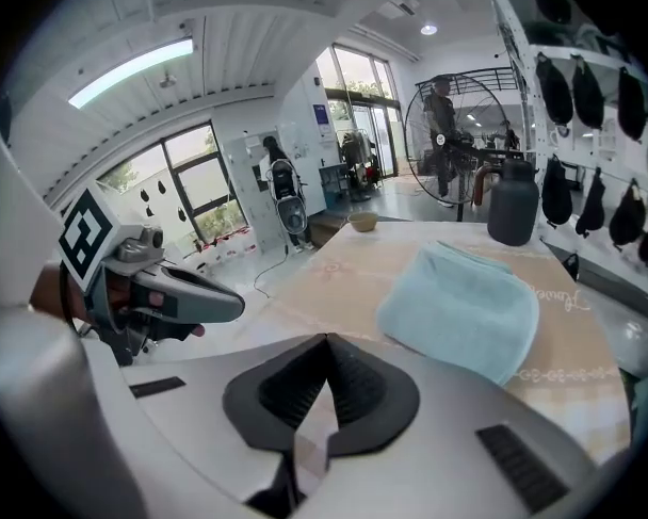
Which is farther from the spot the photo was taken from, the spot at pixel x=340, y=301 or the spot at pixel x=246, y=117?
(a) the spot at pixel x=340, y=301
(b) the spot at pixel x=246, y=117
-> b
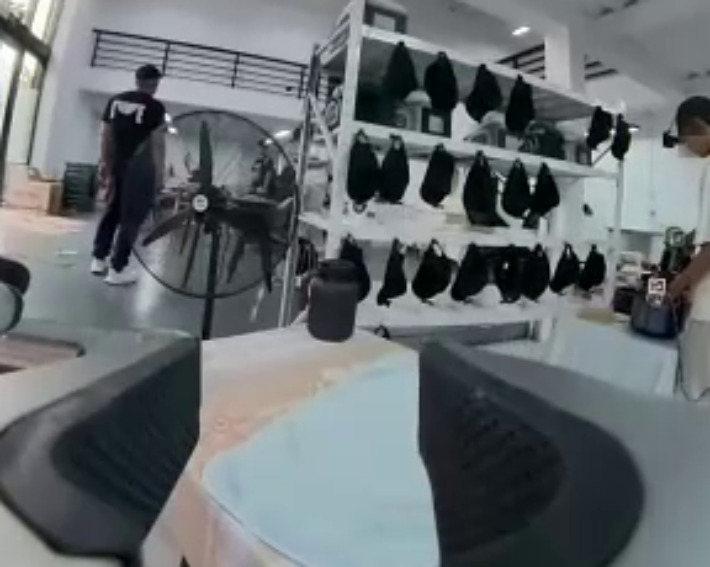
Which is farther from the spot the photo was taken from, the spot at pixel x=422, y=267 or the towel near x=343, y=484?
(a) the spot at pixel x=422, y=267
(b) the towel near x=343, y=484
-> a
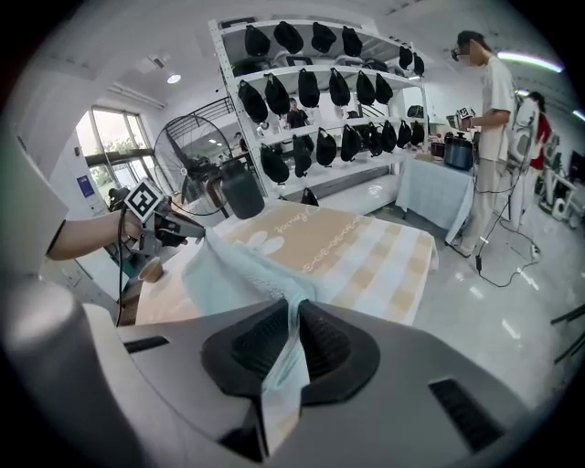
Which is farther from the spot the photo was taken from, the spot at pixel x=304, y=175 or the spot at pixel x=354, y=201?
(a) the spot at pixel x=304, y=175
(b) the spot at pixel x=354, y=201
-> b
